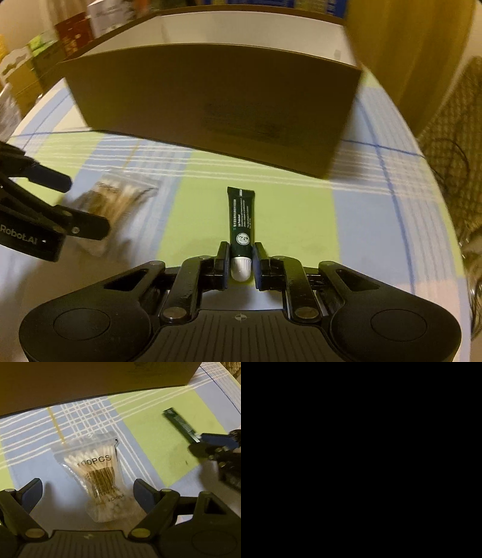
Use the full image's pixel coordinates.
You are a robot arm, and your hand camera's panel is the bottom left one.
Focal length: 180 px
Length of the straight line joining point 102,487 and the brown box at 67,365 (cm)? Close to 11.8 cm.
Depth-wise, how much farther is point 17,446 than point 8,551 (cm)? Estimated 13.1 cm.
Distance of point 220,507 from the lens (cm)? That's 8.4 cm.
How far back from the lens is the brown box at 67,365 (cm)? About 15.0 cm from the camera.
